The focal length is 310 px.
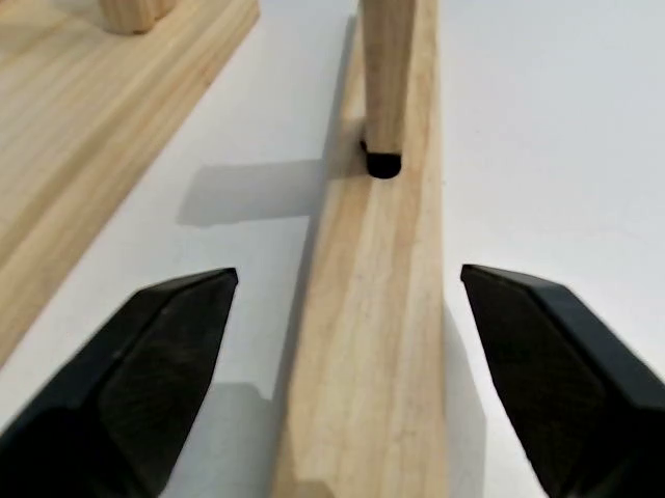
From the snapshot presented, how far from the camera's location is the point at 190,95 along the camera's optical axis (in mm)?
137

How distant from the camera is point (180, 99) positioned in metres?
0.13

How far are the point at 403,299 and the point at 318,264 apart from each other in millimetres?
25

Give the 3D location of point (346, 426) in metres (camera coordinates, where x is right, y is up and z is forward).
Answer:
(0.002, -0.036, 0.070)

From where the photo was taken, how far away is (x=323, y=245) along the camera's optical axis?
0.09 metres

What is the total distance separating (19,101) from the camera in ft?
0.37

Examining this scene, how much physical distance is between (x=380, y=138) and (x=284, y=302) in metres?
0.06

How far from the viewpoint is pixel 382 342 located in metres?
0.08

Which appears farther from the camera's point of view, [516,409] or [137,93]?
[137,93]

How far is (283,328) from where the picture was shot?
0.322 ft

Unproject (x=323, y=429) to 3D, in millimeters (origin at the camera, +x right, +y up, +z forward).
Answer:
(-3, -37, 70)

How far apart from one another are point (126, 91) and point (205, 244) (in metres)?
0.06

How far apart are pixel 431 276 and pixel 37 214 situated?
11.7 cm

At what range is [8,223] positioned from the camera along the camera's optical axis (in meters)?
0.09

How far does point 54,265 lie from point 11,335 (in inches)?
0.91

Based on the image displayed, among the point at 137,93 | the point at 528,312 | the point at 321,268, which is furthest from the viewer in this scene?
the point at 137,93

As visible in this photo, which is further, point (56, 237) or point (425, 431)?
point (56, 237)

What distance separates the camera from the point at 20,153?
3.94 inches

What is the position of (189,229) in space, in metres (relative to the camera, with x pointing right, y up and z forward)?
(-0.053, 0.012, 0.114)

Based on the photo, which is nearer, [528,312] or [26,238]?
[528,312]

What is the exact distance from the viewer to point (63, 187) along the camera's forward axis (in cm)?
9.7

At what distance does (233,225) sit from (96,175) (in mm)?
47

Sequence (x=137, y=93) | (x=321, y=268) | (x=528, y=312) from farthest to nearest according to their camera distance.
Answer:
(x=137, y=93), (x=321, y=268), (x=528, y=312)
